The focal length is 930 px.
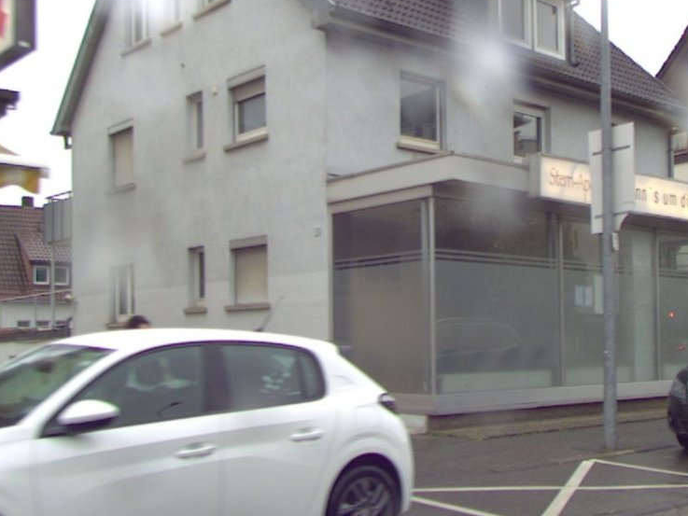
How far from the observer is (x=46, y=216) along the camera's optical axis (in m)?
21.9

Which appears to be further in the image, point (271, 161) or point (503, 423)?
point (271, 161)

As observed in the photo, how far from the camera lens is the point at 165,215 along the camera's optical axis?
17.7 metres

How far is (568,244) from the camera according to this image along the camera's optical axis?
16715 mm

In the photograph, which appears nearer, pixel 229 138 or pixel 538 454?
pixel 538 454

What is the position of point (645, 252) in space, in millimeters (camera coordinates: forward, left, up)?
(15854, -5130, 85)

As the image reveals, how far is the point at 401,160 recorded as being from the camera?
12.8 m

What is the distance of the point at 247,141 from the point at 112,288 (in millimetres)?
5549

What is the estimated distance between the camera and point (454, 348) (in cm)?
1249

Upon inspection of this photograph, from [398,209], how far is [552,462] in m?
5.92

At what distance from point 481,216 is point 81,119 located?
9.74 metres

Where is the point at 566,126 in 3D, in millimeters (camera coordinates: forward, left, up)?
(18067, -4282, 2426)

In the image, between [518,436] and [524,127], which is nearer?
[518,436]

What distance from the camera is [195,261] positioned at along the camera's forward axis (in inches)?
673

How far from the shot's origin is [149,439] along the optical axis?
16.0 feet

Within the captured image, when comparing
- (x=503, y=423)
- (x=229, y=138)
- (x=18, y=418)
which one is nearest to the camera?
(x=18, y=418)

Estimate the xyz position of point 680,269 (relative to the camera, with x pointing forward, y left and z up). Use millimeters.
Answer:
(18666, -6760, -232)

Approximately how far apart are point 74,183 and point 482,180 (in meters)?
11.3

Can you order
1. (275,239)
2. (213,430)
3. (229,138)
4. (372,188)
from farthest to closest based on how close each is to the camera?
(229,138)
(275,239)
(372,188)
(213,430)

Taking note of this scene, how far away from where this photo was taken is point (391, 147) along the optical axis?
15.0 meters

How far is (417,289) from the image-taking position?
12.6 metres

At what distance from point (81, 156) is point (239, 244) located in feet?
21.0

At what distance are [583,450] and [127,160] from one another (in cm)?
1199
